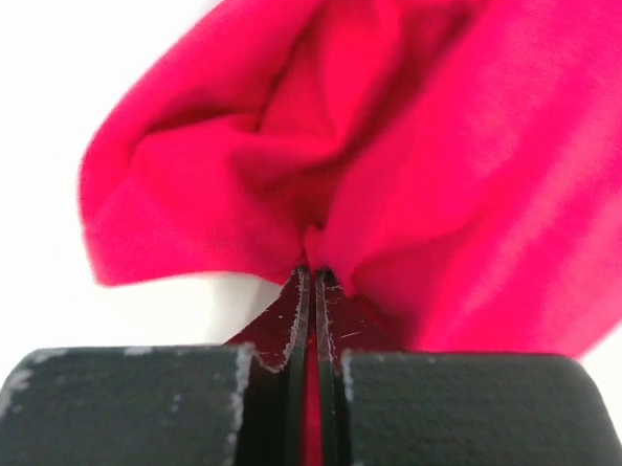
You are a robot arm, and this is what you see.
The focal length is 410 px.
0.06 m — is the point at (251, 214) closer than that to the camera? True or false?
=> False.
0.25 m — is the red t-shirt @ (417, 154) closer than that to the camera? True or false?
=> True.
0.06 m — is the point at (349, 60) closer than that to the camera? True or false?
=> False.
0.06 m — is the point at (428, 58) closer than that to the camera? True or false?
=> False.
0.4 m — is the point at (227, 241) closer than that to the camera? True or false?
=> True.
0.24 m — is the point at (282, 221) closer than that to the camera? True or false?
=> True.
